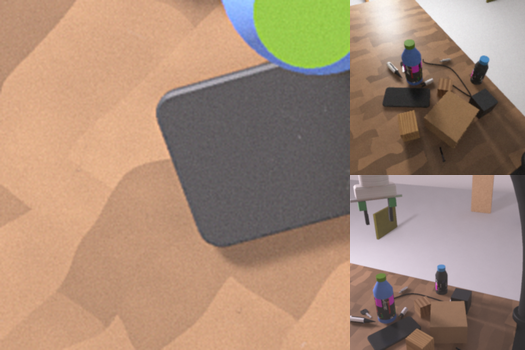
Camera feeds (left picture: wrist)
**Give the depth of the spot at (231, 91) relative to the camera. (in cm)**
46.8 cm from the camera.

**Looking at this photo, what's the depth of the spot at (260, 318) in cm?**
It's 51.2 cm away.

**i need the depth for the spot at (136, 166)
(in cm)**
I'd estimate 49.5 cm.

**Give me the depth of the spot at (47, 131). (in cm)**
Approximately 49.6 cm.

**What's the depth of the spot at (245, 83) in this frame in cm?**
It's about 46.6 cm away.

**Distance between the spot at (245, 83) and the spot at (260, 318) please
(in cm)**
11.5 cm

